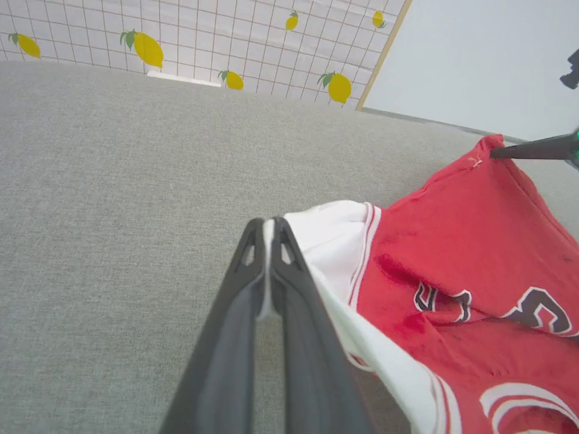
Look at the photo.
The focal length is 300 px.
Question: Let me know the depth of the spot at pixel (470, 52). No need to be exact. Say it as you would aloud.
Answer: forty-four inches

Question: Which is nearest the camera out of the spot at pixel (160, 304) and the spot at pixel (545, 382)?
Answer: the spot at pixel (160, 304)

Question: what depth is the spot at pixel (519, 67) at
No need to be exact. Say it as you would aloud.
Answer: forty-six inches

Question: What's the camera depth reading for the spot at pixel (3, 78)? No need to be exact. Say it as you would aloud.
Answer: twelve inches

Question: please estimate depth for the spot at pixel (339, 87)
No need to be exact. Say it as you would aloud.
Answer: thirty-eight inches

Question: Depth estimate for the spot at pixel (557, 252), please. No need to be exact. Say it as you would aloud.
Answer: twelve inches

